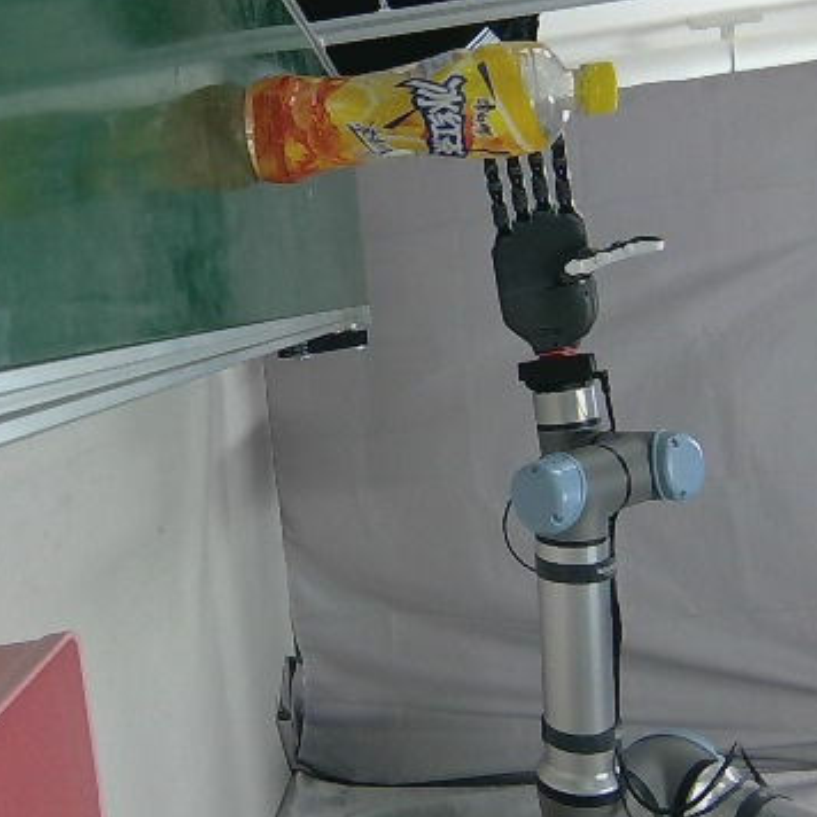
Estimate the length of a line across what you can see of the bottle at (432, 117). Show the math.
Real size ≈ 5.7 cm
Edge pixels: (426, 61), (437, 154)
Size in pixels = √((437 - 426)² + (154 - 61)²) = 94 px
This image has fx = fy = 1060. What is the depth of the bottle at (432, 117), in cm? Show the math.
Depth = focal length × real size / size in pixels = 1060 × 5.7 / 94 = 64.3 cm
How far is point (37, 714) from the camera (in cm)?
56.0
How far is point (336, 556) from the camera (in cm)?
162.9
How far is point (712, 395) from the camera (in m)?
1.51
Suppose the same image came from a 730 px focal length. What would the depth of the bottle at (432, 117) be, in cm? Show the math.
Depth = focal length × real size / size in pixels = 730 × 5.7 / 94 = 44.3 cm
